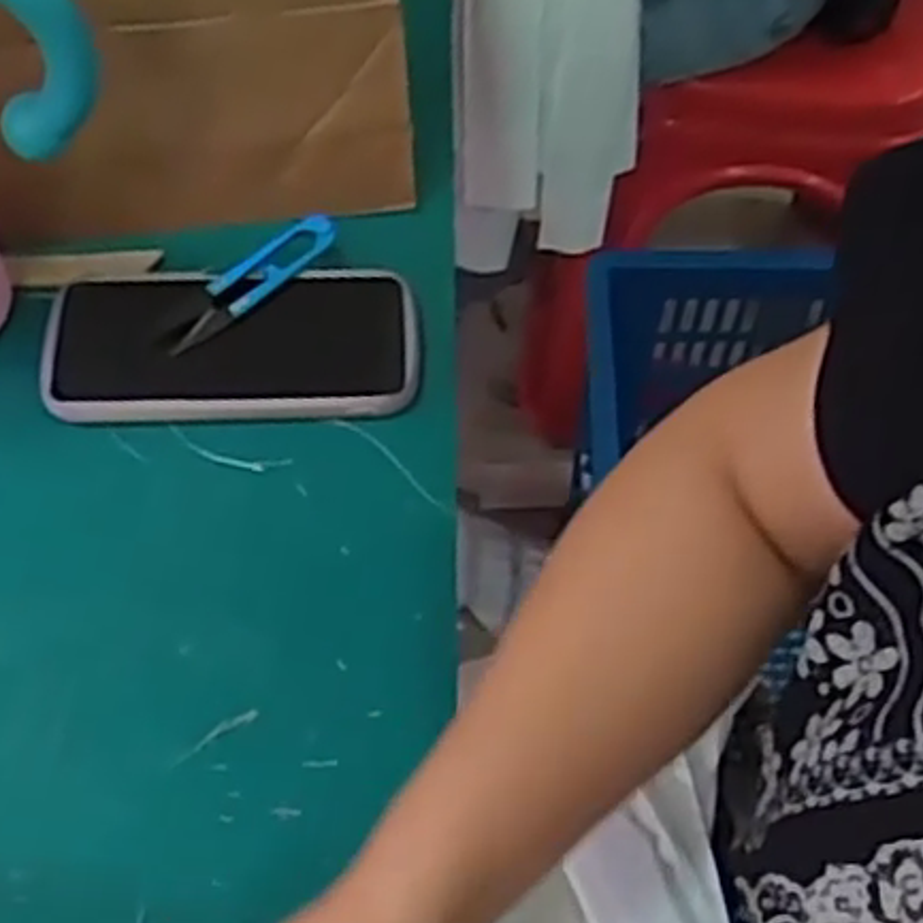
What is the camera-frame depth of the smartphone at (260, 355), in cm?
60.6
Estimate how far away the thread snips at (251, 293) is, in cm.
61.6
